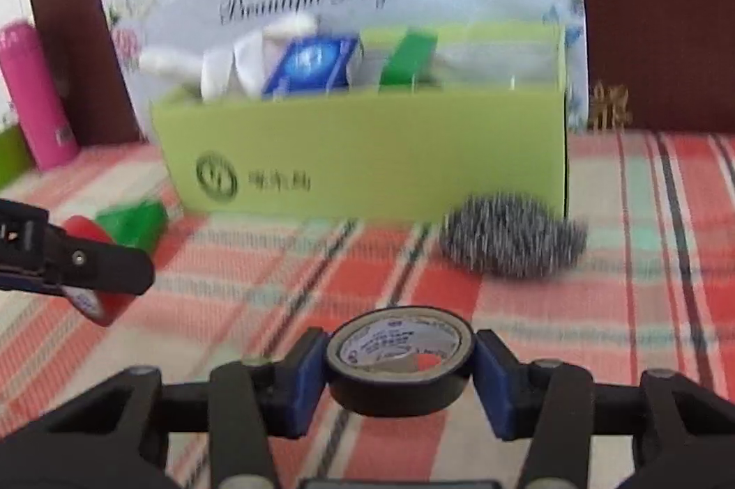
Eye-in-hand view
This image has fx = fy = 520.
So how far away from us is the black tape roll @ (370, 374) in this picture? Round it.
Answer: Its depth is about 12 centimeters.
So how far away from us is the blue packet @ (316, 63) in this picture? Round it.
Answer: Its depth is about 36 centimeters.
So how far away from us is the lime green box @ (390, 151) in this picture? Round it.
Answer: Its depth is about 29 centimeters.
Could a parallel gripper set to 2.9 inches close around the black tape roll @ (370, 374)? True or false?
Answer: True.
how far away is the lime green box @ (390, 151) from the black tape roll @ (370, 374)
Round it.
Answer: About 19 centimeters.
